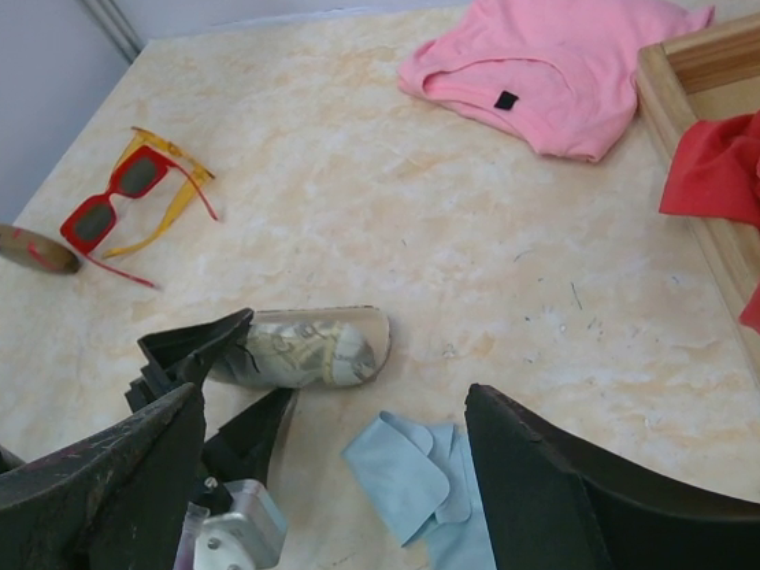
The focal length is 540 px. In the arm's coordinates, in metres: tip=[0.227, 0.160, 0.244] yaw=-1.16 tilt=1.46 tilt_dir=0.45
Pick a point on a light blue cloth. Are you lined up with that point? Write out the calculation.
Light blue cloth: pixel (396, 463)
Going straight down, the gripper lands at: (469, 547)
Error right in the picture ≈ -0.040 m
Error up in the picture ≈ 0.053 m
Picture right, in the arm's axes = (cos(yaw), sin(yaw)) = (cos(-1.16), sin(-1.16)) = (0.399, -0.917)
Picture up, in the arm's axes = (-sin(yaw), cos(yaw)) = (0.917, 0.399)
Move = error right × picture right + error up × picture up = -0.040 × (0.399, -0.917) + 0.053 × (0.917, 0.399) = (0.033, 0.058) m
Target = tip + move = (0.227, 0.160) + (0.033, 0.058) = (0.260, 0.218) m
Distance to move = √(0.033² + 0.058²) = 0.067 m
Lined up (within 0.02 m)? 0.067 ≥ 0.02, so no
